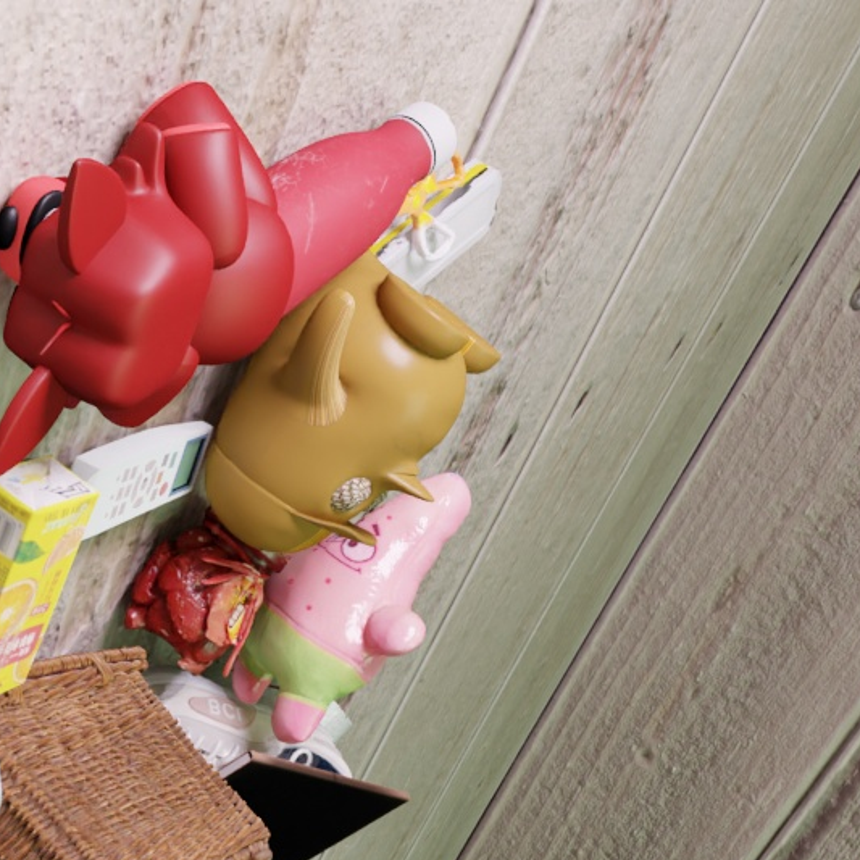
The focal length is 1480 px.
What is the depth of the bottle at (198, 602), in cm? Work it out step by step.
Opposite edges: (261, 552), (178, 666)
Actual size ≈ 9.9 cm
Size in the image = √((261 − 178)² + (666 − 552)²) = 141 px
Depth = focal length × actual size ÷ size in the image = 1480 × 9.9 ÷ 141 = 103.9 cm
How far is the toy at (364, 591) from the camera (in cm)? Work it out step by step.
Opposite edges: (233, 693), (470, 496)
Actual size ≈ 22.8 cm
Size in the image = √((470 − 233)² + (693 − 496)²) = 308 px
Depth = focal length × actual size ÷ size in the image = 1480 × 22.8 ÷ 308 = 109.6 cm
